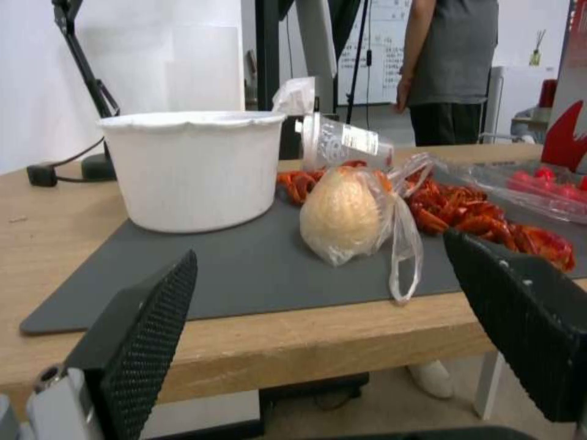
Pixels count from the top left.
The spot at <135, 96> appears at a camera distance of 0.74 metres.
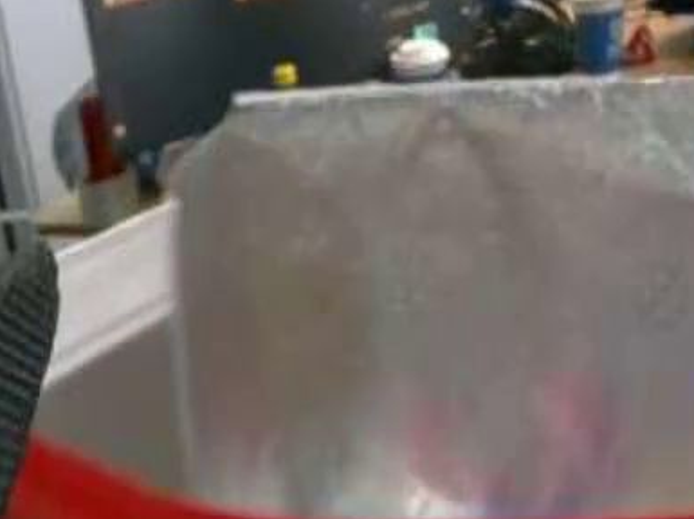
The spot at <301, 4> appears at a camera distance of 1.33 metres.
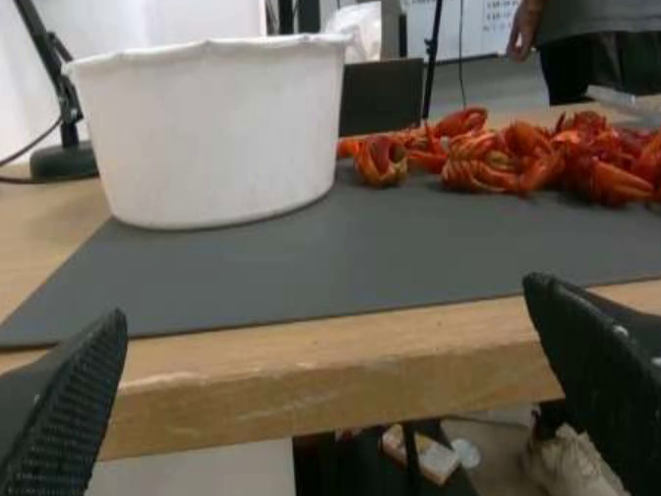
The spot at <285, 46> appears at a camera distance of 0.32 metres.
